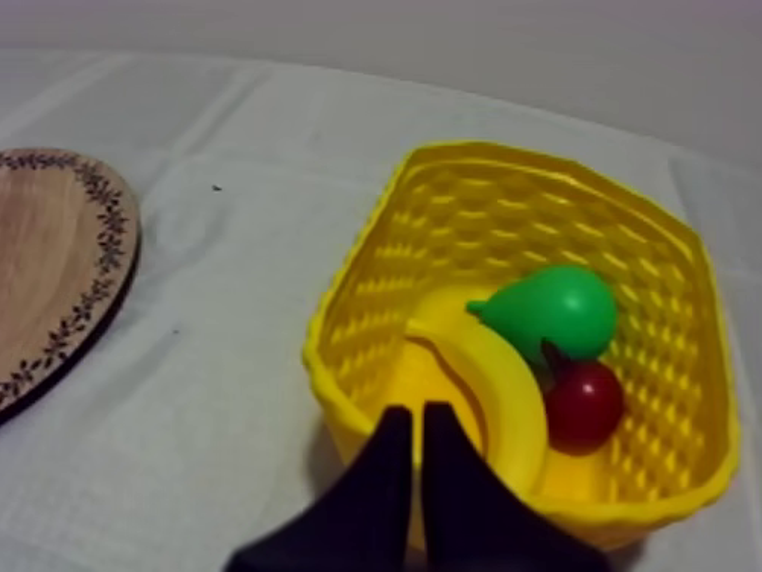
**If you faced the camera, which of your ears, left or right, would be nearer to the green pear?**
left

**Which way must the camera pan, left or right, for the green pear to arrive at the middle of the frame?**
right

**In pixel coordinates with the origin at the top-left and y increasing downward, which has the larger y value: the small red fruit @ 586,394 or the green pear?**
the small red fruit

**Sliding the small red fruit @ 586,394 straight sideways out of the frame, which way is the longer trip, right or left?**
left

